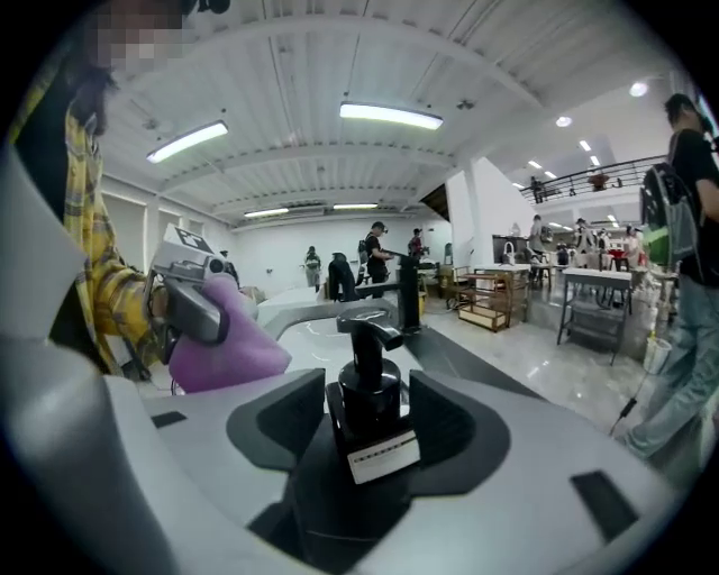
The picture puts the surface at (249,188) at a depth of 3.08 metres.
The z-distance from the camera to the surface at (309,194) is 3.89 metres.
The distance between the camera and the surface at (310,230) comes out to 5.06 metres.
Looking through the camera, the surface at (517,335) is about 1.57 metres away.
In this photo, of the surface at (448,166) and the surface at (280,235), the more distant one is the surface at (280,235).
As far as I can tell, the surface at (376,218) is 5.07 metres from the camera.
The vector from the surface at (309,194) to the surface at (517,335) has a length of 4.93 metres.
